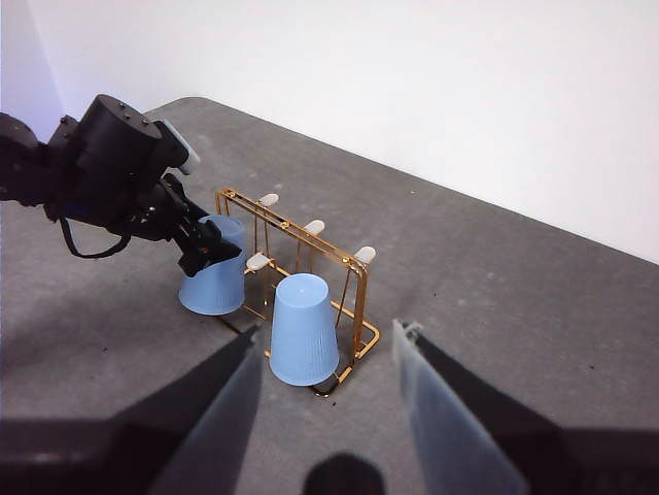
Grasp planning: width of the ribbed blue cup at [303, 345] (mm)? Return JSON. -> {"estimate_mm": 67}
